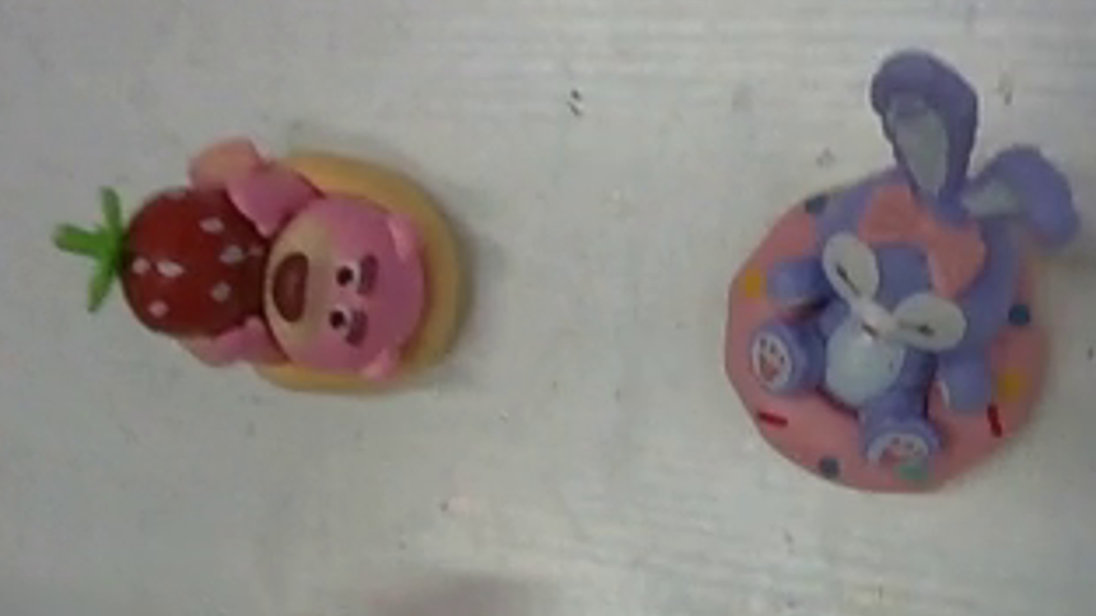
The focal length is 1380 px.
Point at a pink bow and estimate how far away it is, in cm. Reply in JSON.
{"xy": [894, 218], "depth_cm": 22.6}
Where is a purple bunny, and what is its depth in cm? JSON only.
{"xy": [905, 292], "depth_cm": 23.6}
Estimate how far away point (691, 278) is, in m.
0.294
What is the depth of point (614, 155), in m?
0.295
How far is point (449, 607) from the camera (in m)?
0.322
